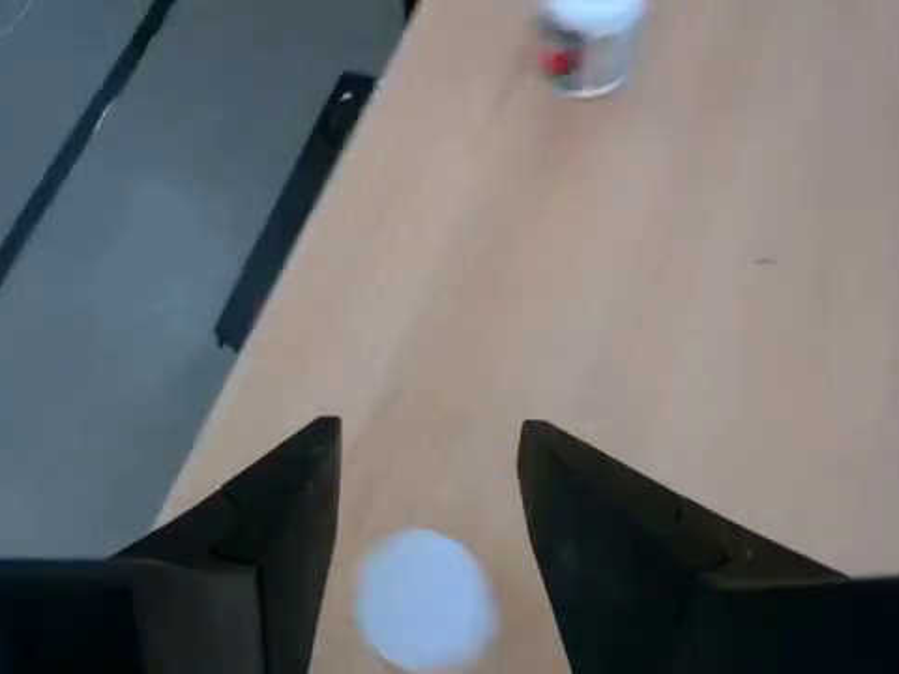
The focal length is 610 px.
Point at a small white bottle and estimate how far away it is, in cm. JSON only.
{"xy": [587, 27], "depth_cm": 20.5}
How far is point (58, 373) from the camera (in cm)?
128.1
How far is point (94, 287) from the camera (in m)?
1.35
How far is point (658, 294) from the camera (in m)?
0.20
